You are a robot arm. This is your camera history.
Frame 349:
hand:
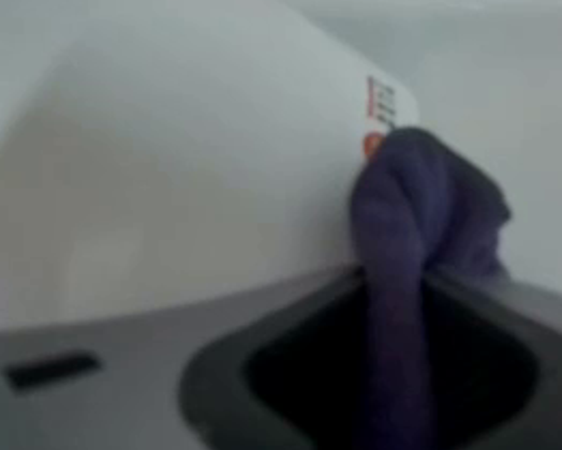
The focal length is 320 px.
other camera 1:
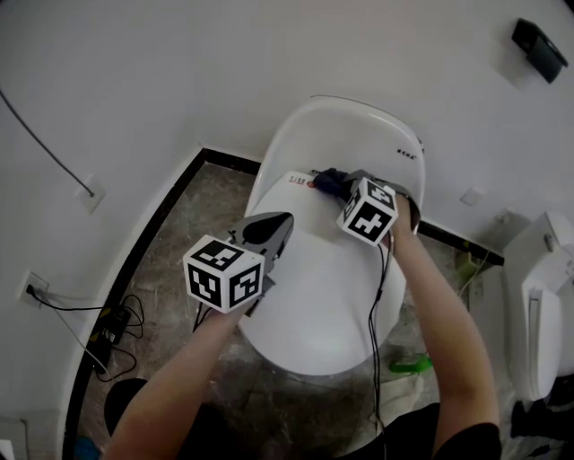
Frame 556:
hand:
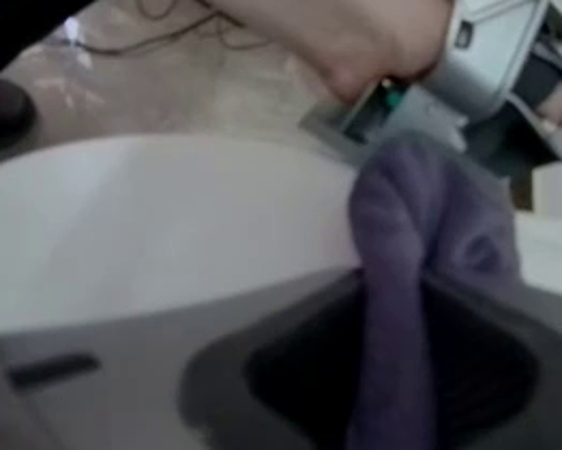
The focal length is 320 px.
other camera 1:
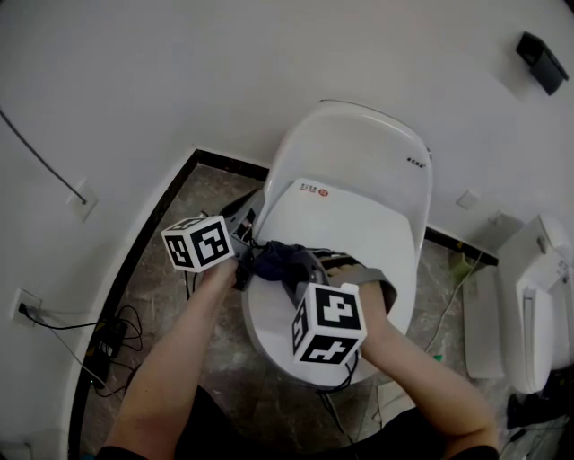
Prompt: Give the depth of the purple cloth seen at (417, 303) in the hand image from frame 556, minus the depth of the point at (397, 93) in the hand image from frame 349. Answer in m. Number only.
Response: -0.065

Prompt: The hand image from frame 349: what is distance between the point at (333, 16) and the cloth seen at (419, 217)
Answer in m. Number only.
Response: 0.155

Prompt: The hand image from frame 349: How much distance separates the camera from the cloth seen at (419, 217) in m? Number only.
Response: 0.112

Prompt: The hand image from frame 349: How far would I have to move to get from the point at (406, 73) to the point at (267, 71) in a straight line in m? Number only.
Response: 0.110

